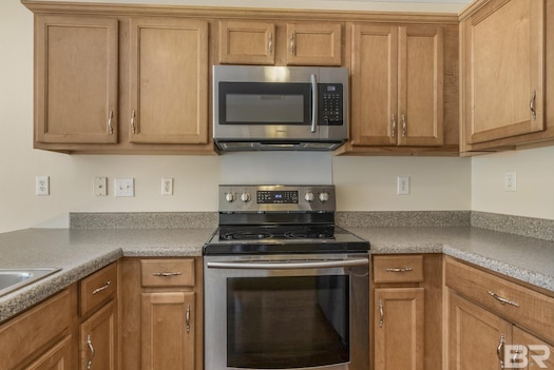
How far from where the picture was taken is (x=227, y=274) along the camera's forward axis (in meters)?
1.52

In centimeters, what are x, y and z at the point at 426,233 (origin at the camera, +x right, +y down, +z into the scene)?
(87, 28, 191)

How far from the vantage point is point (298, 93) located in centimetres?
179

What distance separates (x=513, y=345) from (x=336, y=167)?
1314mm

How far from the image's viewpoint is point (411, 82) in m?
1.89

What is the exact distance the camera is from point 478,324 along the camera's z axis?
1.35 m

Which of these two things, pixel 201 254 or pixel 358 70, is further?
pixel 358 70

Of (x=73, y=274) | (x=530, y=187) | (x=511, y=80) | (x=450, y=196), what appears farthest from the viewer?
(x=450, y=196)

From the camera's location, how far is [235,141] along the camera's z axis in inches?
70.8

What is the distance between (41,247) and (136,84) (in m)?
0.93

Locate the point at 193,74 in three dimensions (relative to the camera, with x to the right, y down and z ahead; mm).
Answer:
(-459, -607, 1797)

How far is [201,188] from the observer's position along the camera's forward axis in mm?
2123

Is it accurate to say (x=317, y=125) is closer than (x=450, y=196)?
Yes

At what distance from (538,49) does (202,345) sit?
1948 mm

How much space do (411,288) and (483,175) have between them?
1051 millimetres

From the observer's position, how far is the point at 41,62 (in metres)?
1.72

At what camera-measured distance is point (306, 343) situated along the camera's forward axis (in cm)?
155

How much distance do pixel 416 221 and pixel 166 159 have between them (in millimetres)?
1698

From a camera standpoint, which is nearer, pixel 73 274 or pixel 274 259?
pixel 73 274

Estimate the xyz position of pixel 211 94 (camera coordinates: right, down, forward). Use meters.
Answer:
(-0.36, -0.50, 1.80)

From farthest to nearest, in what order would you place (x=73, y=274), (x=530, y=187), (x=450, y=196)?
(x=450, y=196)
(x=530, y=187)
(x=73, y=274)

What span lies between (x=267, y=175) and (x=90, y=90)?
112cm

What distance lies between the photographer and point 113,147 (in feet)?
5.84
